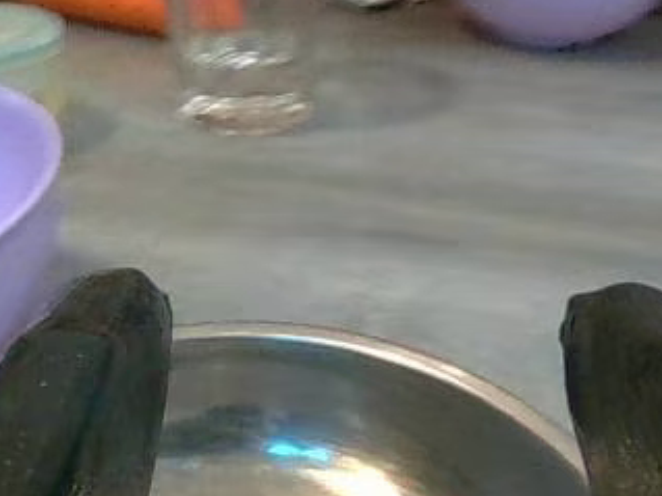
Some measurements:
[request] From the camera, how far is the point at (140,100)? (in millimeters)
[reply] 391 mm.
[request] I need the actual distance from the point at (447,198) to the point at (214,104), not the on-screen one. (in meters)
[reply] 0.114 m.
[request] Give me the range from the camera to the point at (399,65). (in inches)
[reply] 16.9 in.
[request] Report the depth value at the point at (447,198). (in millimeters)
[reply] 306 mm.
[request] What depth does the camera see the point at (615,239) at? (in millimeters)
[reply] 279 mm.
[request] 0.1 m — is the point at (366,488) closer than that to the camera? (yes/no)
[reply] No.
